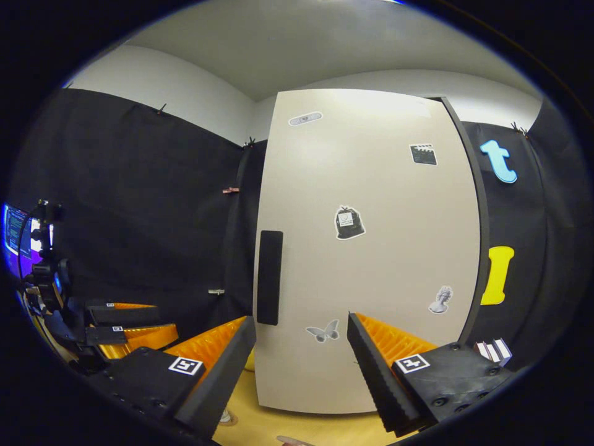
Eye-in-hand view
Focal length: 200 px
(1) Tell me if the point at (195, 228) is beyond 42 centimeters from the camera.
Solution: Yes.
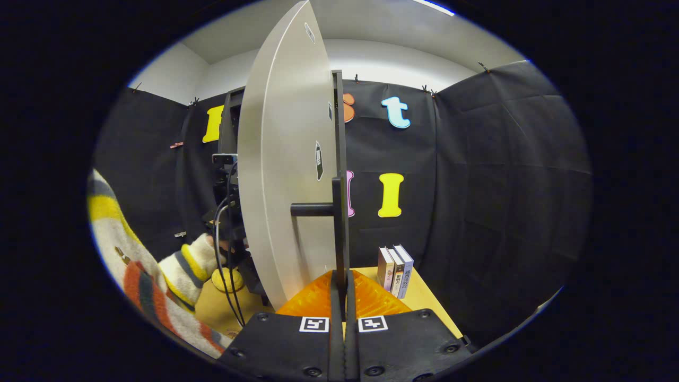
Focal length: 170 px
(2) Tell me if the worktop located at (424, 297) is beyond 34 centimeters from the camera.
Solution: No.
